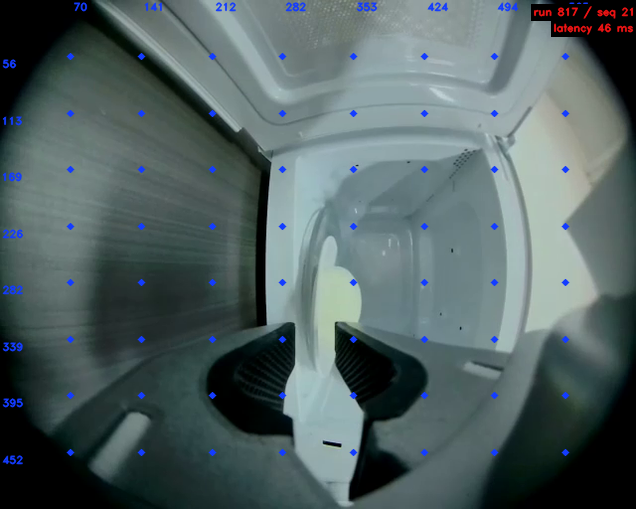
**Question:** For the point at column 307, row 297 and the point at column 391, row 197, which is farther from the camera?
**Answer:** the point at column 391, row 197

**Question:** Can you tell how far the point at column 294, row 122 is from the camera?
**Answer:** 3.7 inches

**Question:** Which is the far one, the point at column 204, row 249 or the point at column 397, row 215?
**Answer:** the point at column 397, row 215

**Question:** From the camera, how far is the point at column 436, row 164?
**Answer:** 5.0 inches

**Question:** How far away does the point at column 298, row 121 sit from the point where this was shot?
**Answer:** 3.7 inches

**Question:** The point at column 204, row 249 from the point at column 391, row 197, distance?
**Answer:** 11.3 inches

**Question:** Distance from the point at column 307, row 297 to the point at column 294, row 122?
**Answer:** 5.7 inches

